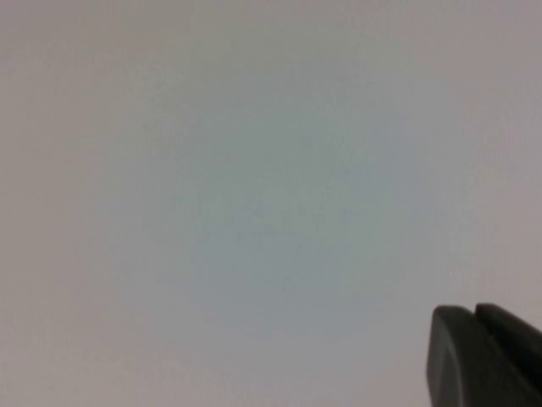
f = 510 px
Query: In the actual world, the spot at pixel column 240, row 59 is how far from the spot at pixel column 464, row 321? Roughly is fine.
Result: 12 inches
Query: Of the spot at pixel column 464, row 321 and the spot at pixel column 540, row 264, is the latter farther from the camera? Return a boolean.
Result: true
Query: What's the range from the camera to the spot at pixel column 492, row 358? Roughly is fine.
Result: 3 inches
Query: How far from the spot at pixel column 540, row 264 is the spot at pixel column 535, row 27? Roughly is fine.
Result: 7 inches
